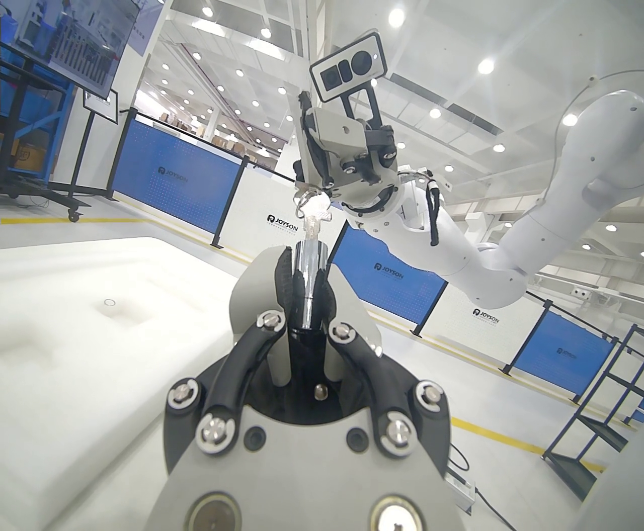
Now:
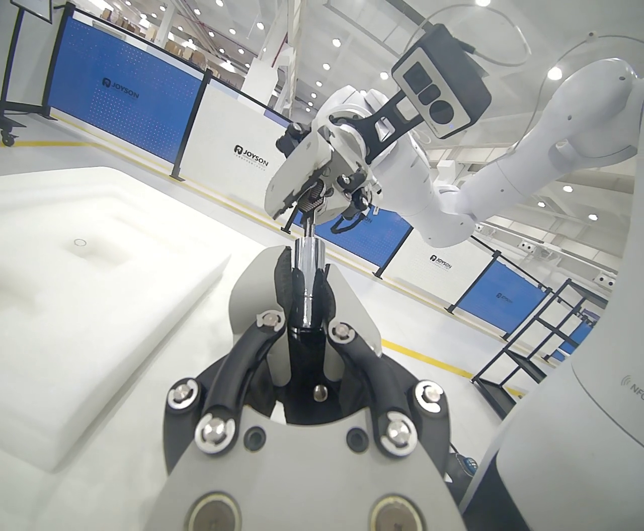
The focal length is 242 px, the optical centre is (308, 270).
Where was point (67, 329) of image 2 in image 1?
[76, 385]
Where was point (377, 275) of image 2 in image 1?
[416, 333]
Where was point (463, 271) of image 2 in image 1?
[513, 325]
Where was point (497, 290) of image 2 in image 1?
[556, 345]
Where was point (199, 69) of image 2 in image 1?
[239, 156]
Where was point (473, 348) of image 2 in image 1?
[540, 416]
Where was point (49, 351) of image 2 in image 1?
[53, 407]
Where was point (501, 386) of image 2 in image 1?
[578, 461]
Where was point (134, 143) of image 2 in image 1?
[181, 218]
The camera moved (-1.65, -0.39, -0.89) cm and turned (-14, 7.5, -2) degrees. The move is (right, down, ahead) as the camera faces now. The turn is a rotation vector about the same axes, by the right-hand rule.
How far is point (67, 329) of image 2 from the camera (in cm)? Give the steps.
Same point in image 1: (76, 385)
Lens distortion: too large to triangulate
Depth ≈ 15.5 cm
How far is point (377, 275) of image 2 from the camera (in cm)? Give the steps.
Same point in image 1: (416, 333)
Lens distortion: small
With the camera's turn undone = (416, 333) rotated by (14, -7.5, 2) degrees = (376, 274)
Disparity in x = 376 - 377 = -1 px, too small to triangulate
Depth ≈ 360.3 cm
